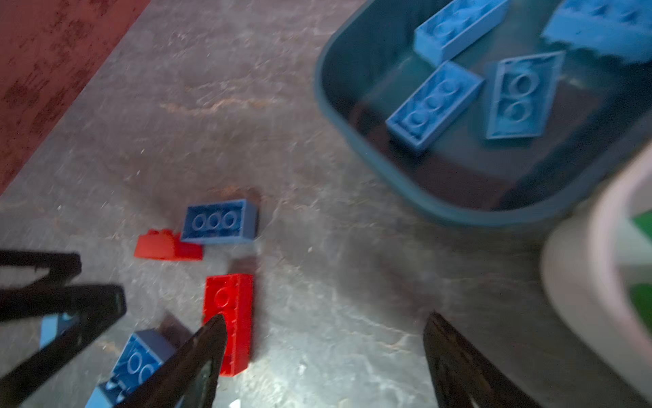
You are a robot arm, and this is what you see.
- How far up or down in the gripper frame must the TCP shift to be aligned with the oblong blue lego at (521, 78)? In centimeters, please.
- Move the gripper 8.5 cm up.
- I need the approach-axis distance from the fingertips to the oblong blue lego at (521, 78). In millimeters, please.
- I'd say 105 mm.
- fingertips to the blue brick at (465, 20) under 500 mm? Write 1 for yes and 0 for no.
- 1
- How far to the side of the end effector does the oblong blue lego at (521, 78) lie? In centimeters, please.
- From here, 13.4 cm to the right.
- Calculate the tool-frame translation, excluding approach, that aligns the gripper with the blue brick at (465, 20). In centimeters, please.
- Shift 11.8 cm to the right and 12.4 cm up.
